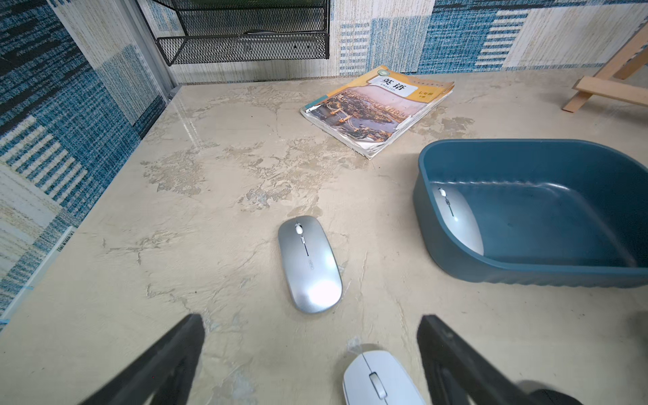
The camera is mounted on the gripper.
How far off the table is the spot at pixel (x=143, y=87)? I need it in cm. 1.7
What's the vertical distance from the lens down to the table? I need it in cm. 25.0
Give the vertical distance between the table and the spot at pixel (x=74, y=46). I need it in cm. 12.8
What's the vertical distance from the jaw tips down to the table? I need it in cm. 14.5
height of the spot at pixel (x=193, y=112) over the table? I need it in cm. 0.0
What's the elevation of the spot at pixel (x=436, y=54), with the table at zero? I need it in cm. 2.1
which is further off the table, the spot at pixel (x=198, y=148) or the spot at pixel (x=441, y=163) spot at pixel (x=441, y=163)
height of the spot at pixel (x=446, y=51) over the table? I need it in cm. 2.6
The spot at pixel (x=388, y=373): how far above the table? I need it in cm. 2.0
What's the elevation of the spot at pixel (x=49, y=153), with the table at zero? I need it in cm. 4.8
